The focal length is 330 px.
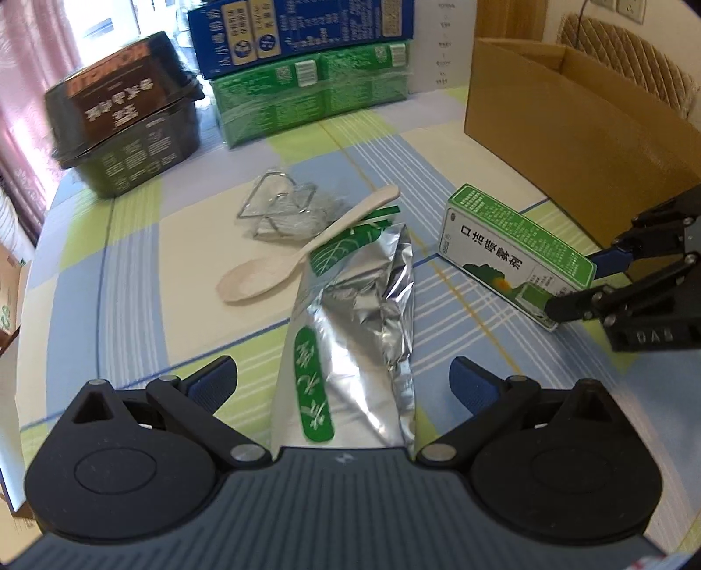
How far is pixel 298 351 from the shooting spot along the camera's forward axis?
0.176m

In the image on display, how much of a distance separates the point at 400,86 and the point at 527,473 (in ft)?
1.523

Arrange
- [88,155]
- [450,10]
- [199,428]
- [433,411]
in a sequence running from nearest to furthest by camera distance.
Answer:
[199,428]
[433,411]
[88,155]
[450,10]

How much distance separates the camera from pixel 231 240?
27.7 centimetres

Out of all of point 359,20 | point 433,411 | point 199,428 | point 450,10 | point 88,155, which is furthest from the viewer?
point 450,10

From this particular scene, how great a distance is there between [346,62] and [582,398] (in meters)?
0.406

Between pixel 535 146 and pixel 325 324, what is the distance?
277 mm

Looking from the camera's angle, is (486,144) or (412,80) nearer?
(486,144)

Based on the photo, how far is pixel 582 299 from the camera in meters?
0.151

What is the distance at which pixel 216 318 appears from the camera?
9.11 inches

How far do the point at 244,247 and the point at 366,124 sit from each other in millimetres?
231

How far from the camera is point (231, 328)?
0.226 meters

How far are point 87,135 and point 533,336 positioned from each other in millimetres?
459

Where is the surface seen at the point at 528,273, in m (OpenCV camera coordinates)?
(0.122, -0.005, 0.192)

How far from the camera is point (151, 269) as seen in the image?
0.864 feet

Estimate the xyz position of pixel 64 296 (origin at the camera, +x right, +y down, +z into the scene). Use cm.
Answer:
(-29.3, 1.6, 25.0)

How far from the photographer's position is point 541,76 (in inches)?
8.57

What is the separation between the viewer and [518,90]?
25.2 cm

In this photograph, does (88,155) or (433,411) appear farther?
(88,155)

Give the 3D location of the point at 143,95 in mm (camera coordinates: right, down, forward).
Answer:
(-217, -200, 264)

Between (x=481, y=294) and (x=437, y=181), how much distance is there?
135mm

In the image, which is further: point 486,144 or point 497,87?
point 486,144

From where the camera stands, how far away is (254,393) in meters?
0.198
